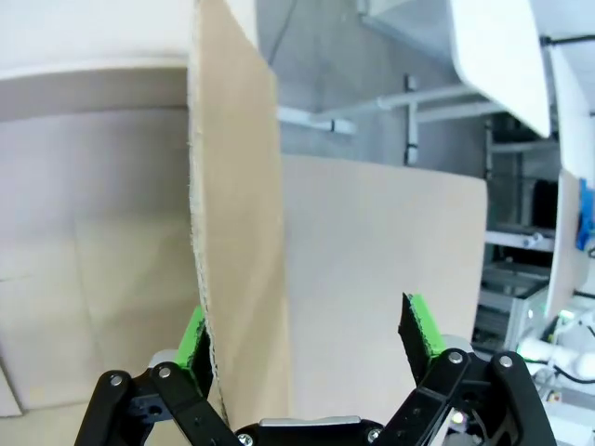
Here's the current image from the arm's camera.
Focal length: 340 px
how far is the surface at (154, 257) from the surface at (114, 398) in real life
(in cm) A straight line from the surface at (114, 398) to the surface at (154, 257) would be 19 cm long.
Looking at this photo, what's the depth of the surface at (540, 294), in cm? Measured from the camera, the surface at (540, 294) is 128 cm away.
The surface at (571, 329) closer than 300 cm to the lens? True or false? True
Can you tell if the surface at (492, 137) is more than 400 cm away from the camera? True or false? False
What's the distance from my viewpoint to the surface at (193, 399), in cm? From where the picture was taken, the surface at (193, 399) is about 9 cm away.
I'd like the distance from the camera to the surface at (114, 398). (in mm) From the viewpoint of this photo, the surface at (114, 398) is 85 mm away.
